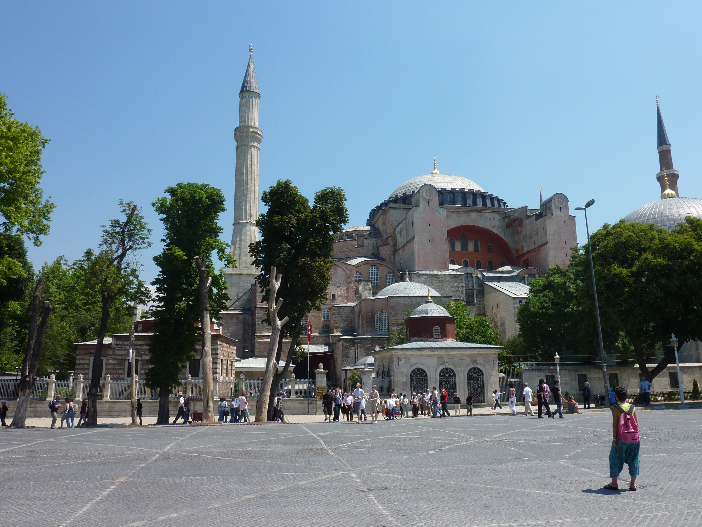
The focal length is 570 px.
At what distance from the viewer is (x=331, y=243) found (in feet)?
72.3

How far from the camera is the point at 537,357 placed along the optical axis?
111 feet

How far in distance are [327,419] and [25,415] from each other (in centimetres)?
1030

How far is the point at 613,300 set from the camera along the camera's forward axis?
79.6 feet

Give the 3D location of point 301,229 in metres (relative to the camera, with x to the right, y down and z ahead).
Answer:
(-1.90, -1.30, 21.69)

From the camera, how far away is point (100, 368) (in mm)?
20562

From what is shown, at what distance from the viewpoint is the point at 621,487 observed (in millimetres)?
6094

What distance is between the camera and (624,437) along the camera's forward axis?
19.4 feet

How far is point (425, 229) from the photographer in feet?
152

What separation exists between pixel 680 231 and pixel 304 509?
25077 millimetres

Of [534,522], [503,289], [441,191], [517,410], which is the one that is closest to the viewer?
[534,522]

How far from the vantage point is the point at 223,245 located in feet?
71.7

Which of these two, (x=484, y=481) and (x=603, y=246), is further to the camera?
(x=603, y=246)

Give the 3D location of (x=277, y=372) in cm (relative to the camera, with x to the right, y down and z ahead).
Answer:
(-273, 404, 2097)

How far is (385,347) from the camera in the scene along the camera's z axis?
3778cm

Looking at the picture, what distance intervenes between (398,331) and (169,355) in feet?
62.8

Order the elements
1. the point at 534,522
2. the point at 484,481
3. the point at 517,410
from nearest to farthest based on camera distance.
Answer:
1. the point at 534,522
2. the point at 484,481
3. the point at 517,410

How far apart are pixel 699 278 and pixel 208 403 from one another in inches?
759

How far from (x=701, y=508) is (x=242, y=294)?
141 feet

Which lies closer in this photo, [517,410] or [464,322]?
[517,410]

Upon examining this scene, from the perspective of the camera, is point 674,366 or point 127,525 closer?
point 127,525

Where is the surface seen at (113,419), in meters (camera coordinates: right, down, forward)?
(-10.05, 6.59, 23.94)

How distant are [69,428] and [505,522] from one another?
1689 centimetres
